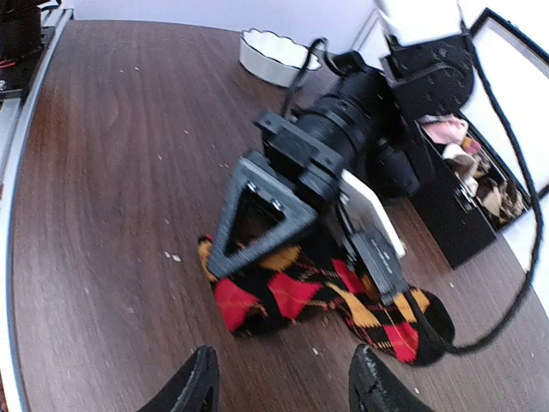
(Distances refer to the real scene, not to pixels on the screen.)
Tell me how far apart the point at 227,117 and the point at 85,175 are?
0.177m

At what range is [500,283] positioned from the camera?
0.355 m

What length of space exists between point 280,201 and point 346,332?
12.0 cm

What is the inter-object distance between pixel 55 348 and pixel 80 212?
4.08 inches

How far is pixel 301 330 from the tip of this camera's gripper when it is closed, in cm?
11.8

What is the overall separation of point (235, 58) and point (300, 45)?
121mm

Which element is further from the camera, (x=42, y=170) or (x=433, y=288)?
(x=433, y=288)

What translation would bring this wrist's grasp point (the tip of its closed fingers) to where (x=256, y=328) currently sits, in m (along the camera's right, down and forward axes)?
(-0.017, 0.031, 0.096)

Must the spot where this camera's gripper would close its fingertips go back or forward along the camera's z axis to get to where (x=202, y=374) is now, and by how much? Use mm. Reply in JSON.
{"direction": "back", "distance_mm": 18}

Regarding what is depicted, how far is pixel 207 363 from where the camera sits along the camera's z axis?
0.081 metres

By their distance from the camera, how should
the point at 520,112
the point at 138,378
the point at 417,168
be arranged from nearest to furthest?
the point at 138,378, the point at 417,168, the point at 520,112

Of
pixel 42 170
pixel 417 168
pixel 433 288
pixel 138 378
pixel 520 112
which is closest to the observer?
pixel 138 378

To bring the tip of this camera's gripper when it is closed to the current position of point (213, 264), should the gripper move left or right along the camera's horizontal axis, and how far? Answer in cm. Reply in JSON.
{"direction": "left", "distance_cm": 4.5}

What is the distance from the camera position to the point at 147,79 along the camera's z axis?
0.318 m

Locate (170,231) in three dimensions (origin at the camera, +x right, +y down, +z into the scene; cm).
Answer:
(-8.3, 2.1, 21.2)

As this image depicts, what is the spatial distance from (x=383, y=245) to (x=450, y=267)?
0.214 metres

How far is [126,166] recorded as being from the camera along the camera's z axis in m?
0.229

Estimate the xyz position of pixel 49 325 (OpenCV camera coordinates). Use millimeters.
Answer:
(-144, 76, 132)

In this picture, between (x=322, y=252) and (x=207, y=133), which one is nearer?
(x=322, y=252)

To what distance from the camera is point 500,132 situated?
17.91 inches

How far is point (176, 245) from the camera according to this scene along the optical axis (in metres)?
0.207

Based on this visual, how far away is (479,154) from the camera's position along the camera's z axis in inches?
16.28

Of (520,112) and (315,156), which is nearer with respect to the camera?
(315,156)

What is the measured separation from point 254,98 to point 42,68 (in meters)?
0.295

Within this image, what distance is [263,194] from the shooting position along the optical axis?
7.48 inches

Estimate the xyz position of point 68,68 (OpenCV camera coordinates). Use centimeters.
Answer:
(-27.0, -17.4, 27.7)

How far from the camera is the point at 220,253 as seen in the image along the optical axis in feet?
0.621
